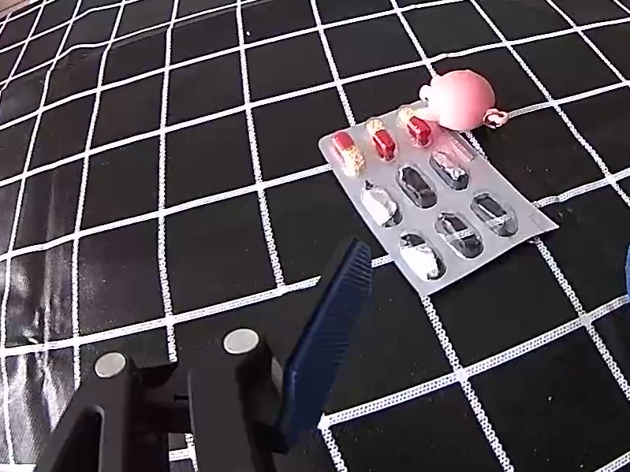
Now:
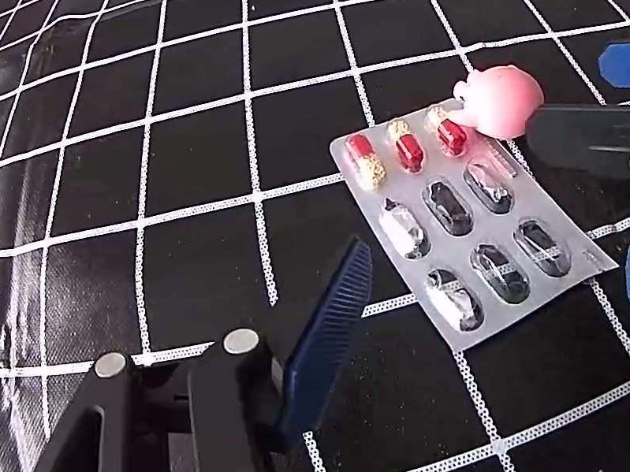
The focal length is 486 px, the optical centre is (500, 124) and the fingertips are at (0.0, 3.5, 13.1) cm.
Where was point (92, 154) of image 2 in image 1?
[113, 161]
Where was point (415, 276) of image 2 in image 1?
[390, 240]
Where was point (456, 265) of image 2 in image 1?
[423, 230]
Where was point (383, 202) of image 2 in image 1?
[363, 183]
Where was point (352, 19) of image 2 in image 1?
[333, 38]
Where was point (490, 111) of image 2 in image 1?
[450, 108]
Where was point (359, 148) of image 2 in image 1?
[343, 143]
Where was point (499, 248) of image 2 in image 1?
[458, 216]
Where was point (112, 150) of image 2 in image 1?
[130, 157]
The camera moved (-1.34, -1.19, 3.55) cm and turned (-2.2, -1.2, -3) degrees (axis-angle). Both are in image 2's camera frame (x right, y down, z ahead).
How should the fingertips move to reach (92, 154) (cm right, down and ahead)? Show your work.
In image 1: (113, 161)
Lens distortion: too large to triangulate
Estimated depth ~ 14.7 cm
Right of the camera ~ -16.9 cm
Down from the camera ~ 1.2 cm
Offset = (right, down, depth) - fingertips = (-16.9, 1.2, 14.7) - (0.0, 3.5, 13.1) = (-16.9, -2.3, 1.6) cm
Would closing now pinch that exact spot? no
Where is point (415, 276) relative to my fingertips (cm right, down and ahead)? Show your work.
In image 1: (390, 240)
Lens distortion: small
With the camera's turn undone = (390, 240) rotated by (2.2, 1.2, 3) degrees = (396, 214)
Disparity in y = 214 - 276 = -62 px
Pixels from centre = 214 - 124 = 90 px
Depth = (focal length * move down - pixels from centre * move ahead) / disparity = (486 * (-1.19) - 90 * 3.55) / (-62) = (-578.34 - 319.5) / (-62) = -897.84 / (-62) = 14.5 cm
Right of the camera ~ -2.7 cm
Down from the camera ~ 4.8 cm
Offset = (right, down, depth) - fingertips = (-2.7, 4.8, 14.5) - (0.0, 3.5, 13.1) = (-2.7, 1.3, 1.4) cm
Would closing now pinch that exact spot? maybe
